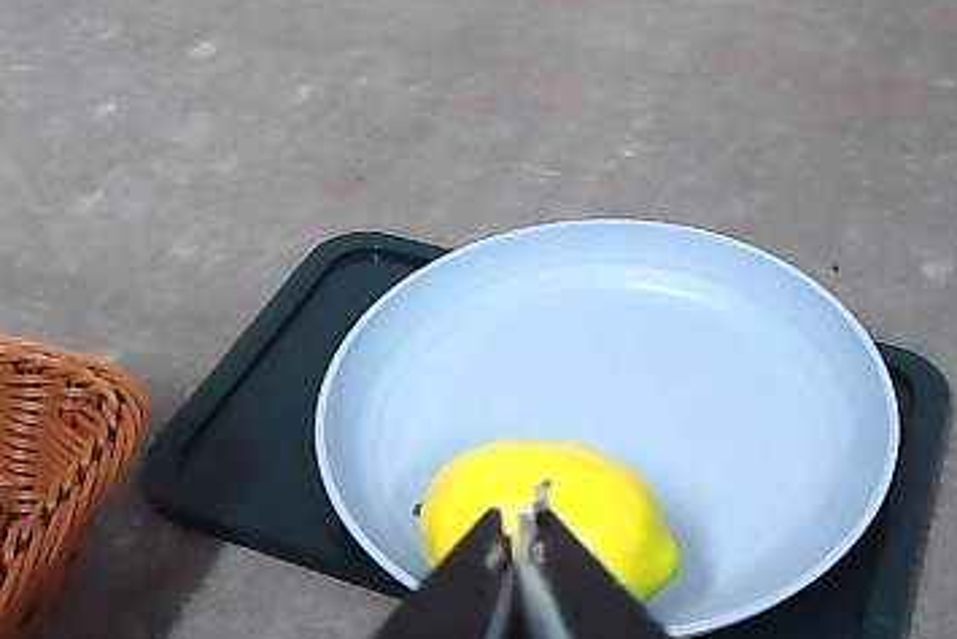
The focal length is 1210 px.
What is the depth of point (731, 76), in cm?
62.8
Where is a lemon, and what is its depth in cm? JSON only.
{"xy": [607, 513], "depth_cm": 34.8}
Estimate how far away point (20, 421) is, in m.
0.418
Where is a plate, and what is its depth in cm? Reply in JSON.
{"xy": [629, 351], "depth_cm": 46.2}
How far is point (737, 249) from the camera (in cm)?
47.1
